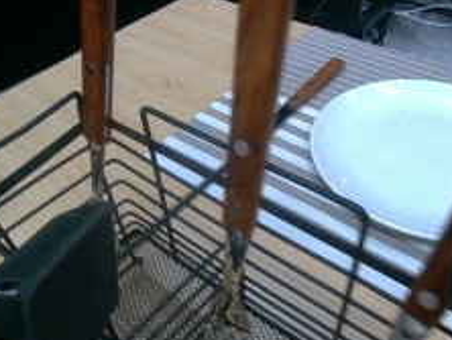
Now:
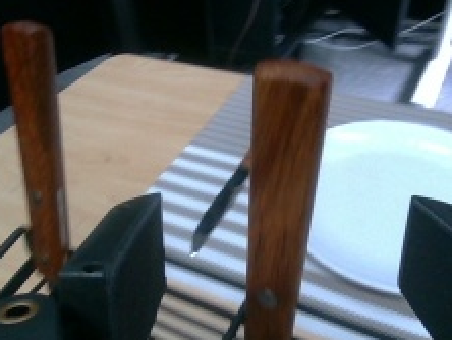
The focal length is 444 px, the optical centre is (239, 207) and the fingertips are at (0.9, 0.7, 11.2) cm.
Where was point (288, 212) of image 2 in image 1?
[259, 69]
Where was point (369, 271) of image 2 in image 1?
[389, 214]
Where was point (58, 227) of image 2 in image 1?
[103, 96]
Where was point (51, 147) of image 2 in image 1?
[105, 25]
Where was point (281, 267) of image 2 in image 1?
[254, 119]
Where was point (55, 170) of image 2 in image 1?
[107, 46]
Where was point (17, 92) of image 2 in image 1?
out of view
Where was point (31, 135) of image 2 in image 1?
[91, 13]
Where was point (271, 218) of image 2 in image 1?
[248, 73]
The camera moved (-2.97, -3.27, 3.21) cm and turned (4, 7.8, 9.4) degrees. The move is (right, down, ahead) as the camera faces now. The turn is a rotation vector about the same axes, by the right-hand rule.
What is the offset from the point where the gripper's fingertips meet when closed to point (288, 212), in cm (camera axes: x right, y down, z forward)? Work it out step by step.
In image 1: (259, 69)
Lens distortion: small
Without the rotation = (259, 69) rotated by (-4, -7.8, -9.4) degrees = (179, 105)
Disparity in x = 179 - 288 = -109 px
Pixels from centre = 179 - 239 = -60 px
Depth = (focal length · move right - pixels from centre · move ahead) / disparity = (444 · (-2.97) - (-60) · 3.21) / (-109) = (-1318.68 - (-192.6)) / (-109) = -1126.08 / (-109) = 10.3 cm
Right of the camera = (x - centre x) · depth / focal length = (288 - 239) · 10.3 / 444 = 1.1 cm
Down from the camera = (y - centre y) · depth / focal length = (212 - 207) · 10.3 / 444 = 0.1 cm
From the fingertips = (right, down, depth) - fingertips = (1.1, 0.1, 10.3) - (0.9, 0.7, 11.2) = (0.2, -0.6, -0.9) cm
Would the fingertips close on that exact spot? yes
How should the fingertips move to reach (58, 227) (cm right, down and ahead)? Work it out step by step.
In image 1: (103, 96)
Lens distortion: small
Without the rotation = (103, 96) rotated by (-4, -7.8, -9.4) degrees = (21, 153)
Disparity in y = 153 - 227 = -74 px
Pixels from centre = 153 - 207 = -54 px
Depth = (focal length · move down - pixels from centre · move ahead) / disparity = (444 · (-3.27) - (-54) · 3.21) / (-74) = (-1451.88 - (-173.34)) / (-74) = -1278.54 / (-74) = 17.3 cm
Right of the camera = (x - centre x) · depth / focal length = (58 - 239) · 17.3 / 444 = -7.1 cm
Down from the camera = (y - centre y) · depth / focal length = (227 - 207) · 17.3 / 444 = 0.8 cm
From the fingertips = (right, down, depth) - fingertips = (-7.1, 0.8, 17.3) - (0.9, 0.7, 11.2) = (-8.0, 0.1, 6.1) cm
Would the fingertips close on that exact spot? no
